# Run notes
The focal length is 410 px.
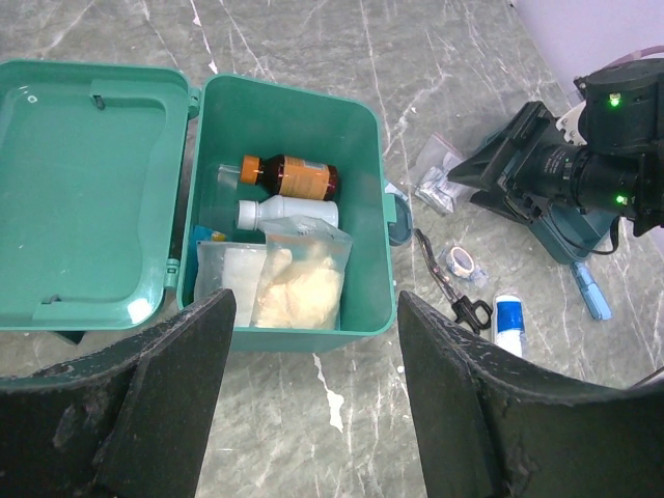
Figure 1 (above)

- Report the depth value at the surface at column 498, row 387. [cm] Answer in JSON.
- {"result_cm": 6.6}
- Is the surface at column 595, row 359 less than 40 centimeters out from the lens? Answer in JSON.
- {"result": false}
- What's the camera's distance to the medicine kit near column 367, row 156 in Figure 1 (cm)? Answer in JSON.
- {"result_cm": 38.2}
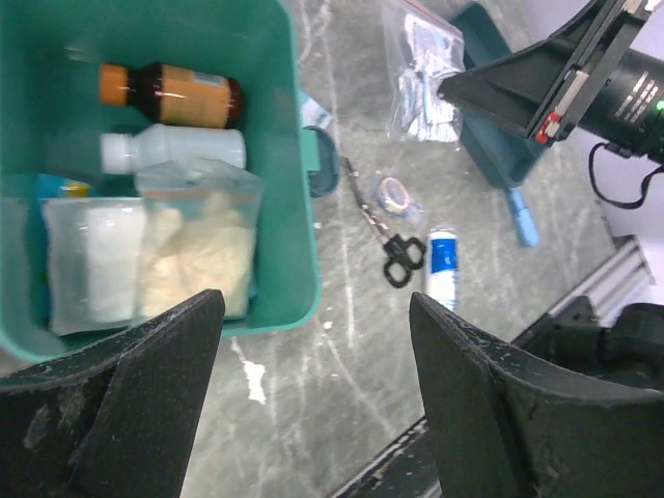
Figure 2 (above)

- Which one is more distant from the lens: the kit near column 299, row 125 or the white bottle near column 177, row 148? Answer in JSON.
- {"result": "white bottle"}
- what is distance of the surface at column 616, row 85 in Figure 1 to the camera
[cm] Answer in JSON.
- {"result_cm": 30.9}
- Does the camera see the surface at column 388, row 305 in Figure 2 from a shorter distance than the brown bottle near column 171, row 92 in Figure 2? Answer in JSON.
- {"result": false}
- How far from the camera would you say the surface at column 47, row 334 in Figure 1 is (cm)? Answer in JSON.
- {"result_cm": 33.5}
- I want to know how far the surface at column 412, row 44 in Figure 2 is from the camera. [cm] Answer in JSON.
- {"result_cm": 32.4}
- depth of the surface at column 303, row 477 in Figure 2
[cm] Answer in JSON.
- {"result_cm": 34.9}
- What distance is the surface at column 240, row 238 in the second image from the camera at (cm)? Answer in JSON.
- {"result_cm": 29.2}
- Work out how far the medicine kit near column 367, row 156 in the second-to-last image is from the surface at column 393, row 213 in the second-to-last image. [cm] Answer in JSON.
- {"result_cm": 7.4}
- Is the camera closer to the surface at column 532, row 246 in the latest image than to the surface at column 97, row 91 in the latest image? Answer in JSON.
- {"result": false}
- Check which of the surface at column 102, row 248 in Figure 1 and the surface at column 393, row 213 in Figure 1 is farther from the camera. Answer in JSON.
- {"result": "surface at column 393, row 213 in Figure 1"}
